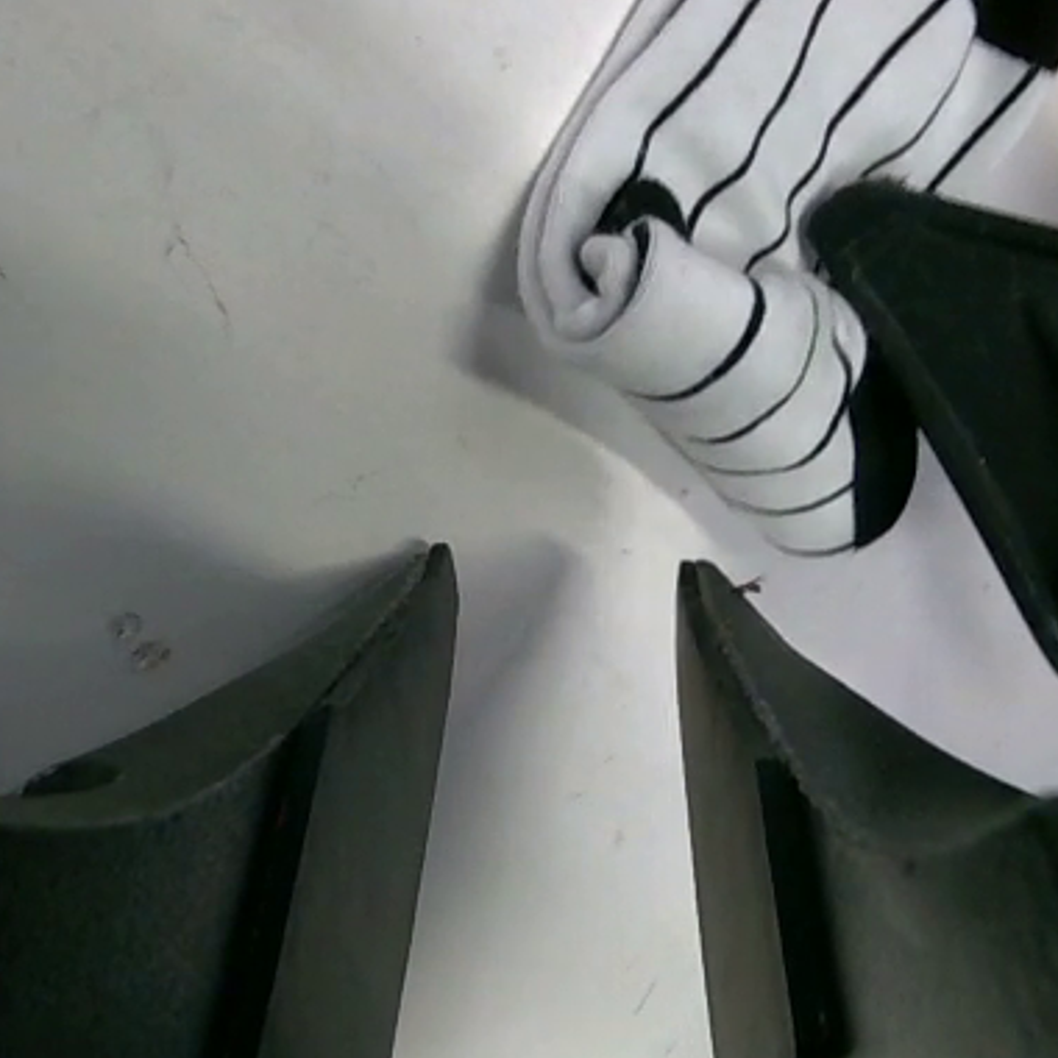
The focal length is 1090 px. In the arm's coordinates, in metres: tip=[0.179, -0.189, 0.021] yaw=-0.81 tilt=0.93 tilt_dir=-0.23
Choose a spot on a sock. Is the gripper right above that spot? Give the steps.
Sock: at (856, 18)
Going straight down, the gripper lands at: (485, 537)
Gap right in the picture ≈ 0.073 m
Gap up in the picture ≈ 0.069 m
Picture right, in the arm's axes = (cos(yaw), sin(yaw)) = (cos(-0.81), sin(-0.81)) = (0.689, -0.724)
Picture up, in the arm's axes = (-sin(yaw), cos(yaw)) = (0.724, 0.689)
Move = gap right · picture right + gap up · picture up = 0.073 · (0.689, -0.724) + 0.069 · (0.724, 0.689) = (0.100, -0.005) m
Target = tip + move = (0.179, -0.189) + (0.100, -0.005) = (0.279, -0.194) m
Distance to move = √(0.100² + (-0.005)²) = 0.100 m
Lined up (within 0.02 m)? 0.100 ≥ 0.02, so no
